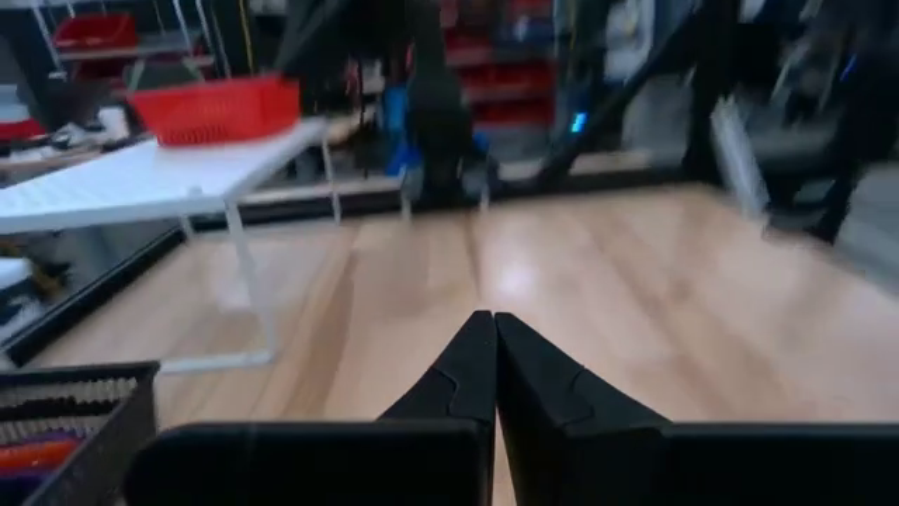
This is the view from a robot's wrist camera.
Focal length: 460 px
### Verify: width of the red basket near (239, 110) > 3.6 cm?
Yes.

